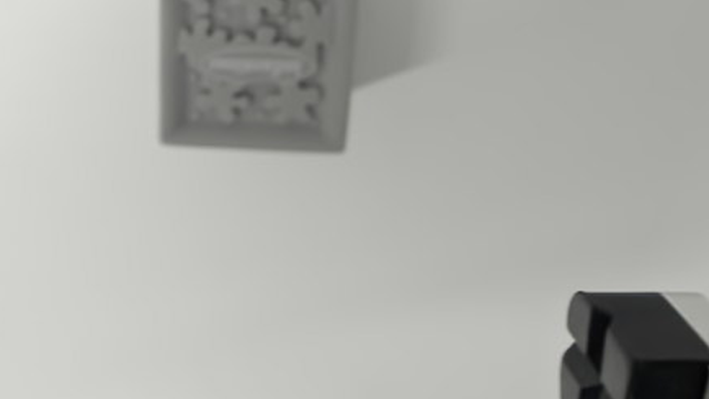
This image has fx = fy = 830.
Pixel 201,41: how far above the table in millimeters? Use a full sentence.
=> Measured up from the table, pixel 201,41 is at 49mm.
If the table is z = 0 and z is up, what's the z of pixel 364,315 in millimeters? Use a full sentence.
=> Relative to the table, the height of pixel 364,315 is 0mm.
